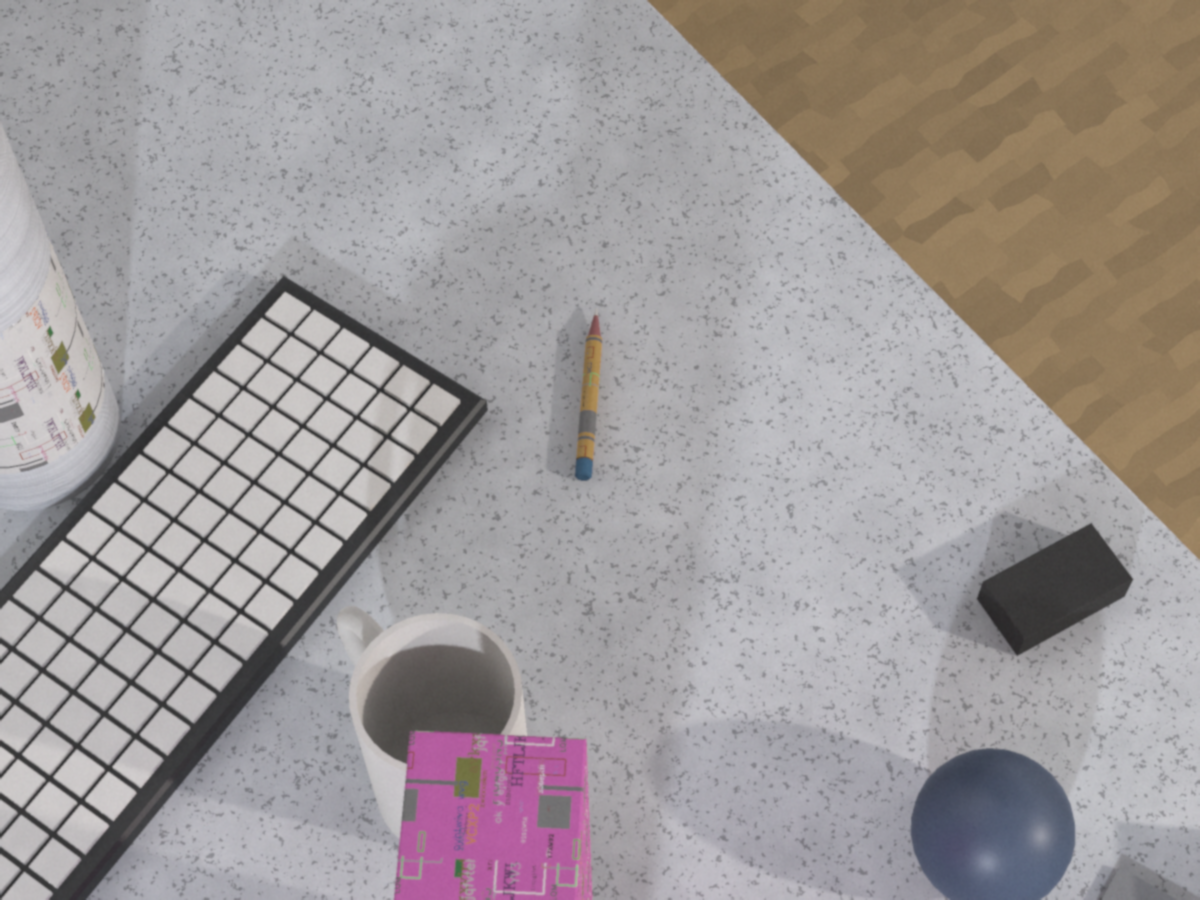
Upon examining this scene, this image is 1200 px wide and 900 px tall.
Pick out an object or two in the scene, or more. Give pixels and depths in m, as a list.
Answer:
- block (1054, 589): 1.032 m

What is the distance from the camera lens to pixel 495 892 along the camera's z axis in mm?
699

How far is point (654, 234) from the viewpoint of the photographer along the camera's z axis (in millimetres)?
1152

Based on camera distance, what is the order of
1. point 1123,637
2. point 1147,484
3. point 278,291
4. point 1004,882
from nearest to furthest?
point 1004,882 < point 1123,637 < point 278,291 < point 1147,484

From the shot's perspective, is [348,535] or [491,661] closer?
[491,661]

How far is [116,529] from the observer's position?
3.471 ft

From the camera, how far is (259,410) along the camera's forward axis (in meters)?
1.085

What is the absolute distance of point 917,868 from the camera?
3.250 feet

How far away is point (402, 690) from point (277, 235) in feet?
0.960

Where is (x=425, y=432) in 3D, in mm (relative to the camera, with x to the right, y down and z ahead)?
(-86, -9, 1078)

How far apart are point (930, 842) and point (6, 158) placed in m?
0.483

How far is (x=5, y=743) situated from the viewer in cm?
100.7

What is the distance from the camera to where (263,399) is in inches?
42.96

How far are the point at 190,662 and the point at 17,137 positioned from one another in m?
0.337

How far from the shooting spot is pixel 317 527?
1054 mm

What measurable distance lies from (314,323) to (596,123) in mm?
198

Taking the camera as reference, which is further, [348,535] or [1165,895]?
[348,535]

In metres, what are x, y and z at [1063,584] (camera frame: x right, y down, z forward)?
(0.219, 0.063, 1.033)
